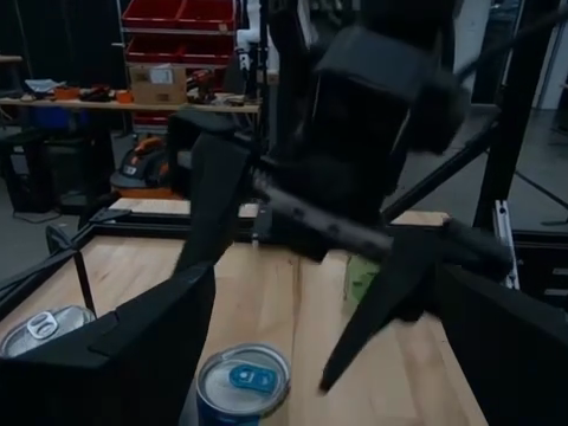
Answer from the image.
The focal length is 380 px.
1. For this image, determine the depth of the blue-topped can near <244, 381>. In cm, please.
20.8
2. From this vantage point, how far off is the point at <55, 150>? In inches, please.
112.2
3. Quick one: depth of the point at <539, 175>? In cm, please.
372.8
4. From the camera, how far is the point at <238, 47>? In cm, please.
273.0
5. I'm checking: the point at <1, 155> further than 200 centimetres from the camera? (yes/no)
Yes.
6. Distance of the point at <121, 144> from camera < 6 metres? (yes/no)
Yes.
